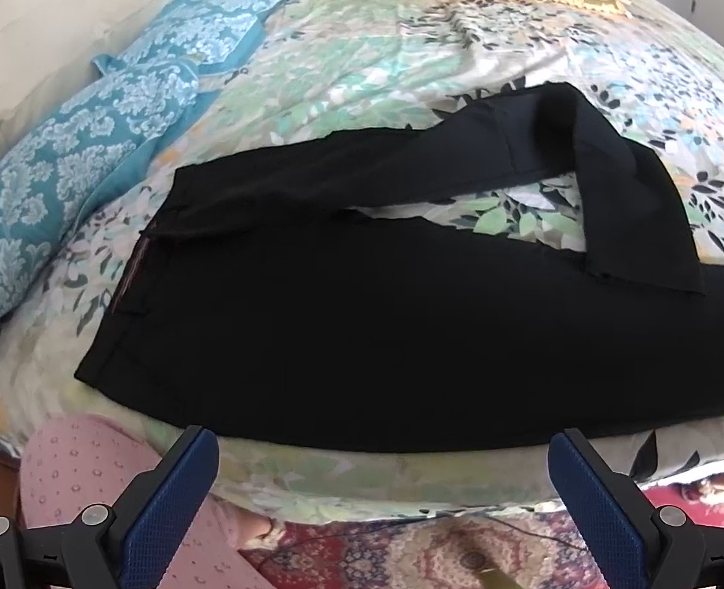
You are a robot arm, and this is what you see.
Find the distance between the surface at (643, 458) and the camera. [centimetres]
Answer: 22.1 centimetres
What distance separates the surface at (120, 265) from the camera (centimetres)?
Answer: 43.5 centimetres
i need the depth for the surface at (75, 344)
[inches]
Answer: 14.5 inches
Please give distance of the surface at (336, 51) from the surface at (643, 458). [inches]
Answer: 31.9 inches
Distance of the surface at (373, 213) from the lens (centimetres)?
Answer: 39.9 centimetres
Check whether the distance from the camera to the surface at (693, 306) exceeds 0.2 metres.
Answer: yep
